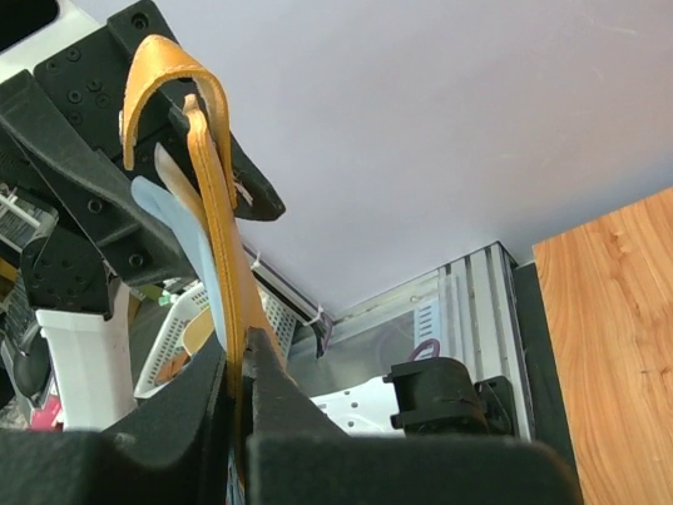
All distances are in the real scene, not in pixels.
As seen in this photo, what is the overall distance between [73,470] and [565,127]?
0.67 meters

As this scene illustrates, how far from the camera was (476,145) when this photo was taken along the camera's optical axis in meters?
0.65

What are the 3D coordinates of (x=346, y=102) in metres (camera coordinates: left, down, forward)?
(-0.009, -0.172, 0.631)

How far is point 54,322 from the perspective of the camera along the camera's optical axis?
1.141 feet

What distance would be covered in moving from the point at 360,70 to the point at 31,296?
1.378 feet

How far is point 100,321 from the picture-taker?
0.35 metres

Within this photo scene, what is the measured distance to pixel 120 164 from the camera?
0.21 meters

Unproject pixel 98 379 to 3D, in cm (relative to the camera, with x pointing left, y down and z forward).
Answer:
(18.1, 9.6, 38.7)

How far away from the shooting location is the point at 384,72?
1.979 ft

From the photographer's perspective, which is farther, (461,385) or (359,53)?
(359,53)

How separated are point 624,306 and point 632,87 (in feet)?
0.73

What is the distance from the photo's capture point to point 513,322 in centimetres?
65.4

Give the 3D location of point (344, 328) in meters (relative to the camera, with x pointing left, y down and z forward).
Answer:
(-0.009, 0.119, 0.842)

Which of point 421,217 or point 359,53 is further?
point 421,217

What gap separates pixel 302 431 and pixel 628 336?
21.60 inches

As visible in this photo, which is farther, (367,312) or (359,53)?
(367,312)

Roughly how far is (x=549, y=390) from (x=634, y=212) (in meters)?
0.22

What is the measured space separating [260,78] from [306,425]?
23.13 inches

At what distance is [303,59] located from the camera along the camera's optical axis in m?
0.60

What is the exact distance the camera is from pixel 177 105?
21.6 cm

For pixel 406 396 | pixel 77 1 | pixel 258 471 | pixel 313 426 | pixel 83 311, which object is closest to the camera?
pixel 258 471

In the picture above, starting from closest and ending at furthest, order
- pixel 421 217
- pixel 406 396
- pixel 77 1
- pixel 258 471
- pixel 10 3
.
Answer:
1. pixel 258 471
2. pixel 10 3
3. pixel 406 396
4. pixel 77 1
5. pixel 421 217

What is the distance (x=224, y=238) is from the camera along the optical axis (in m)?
0.12
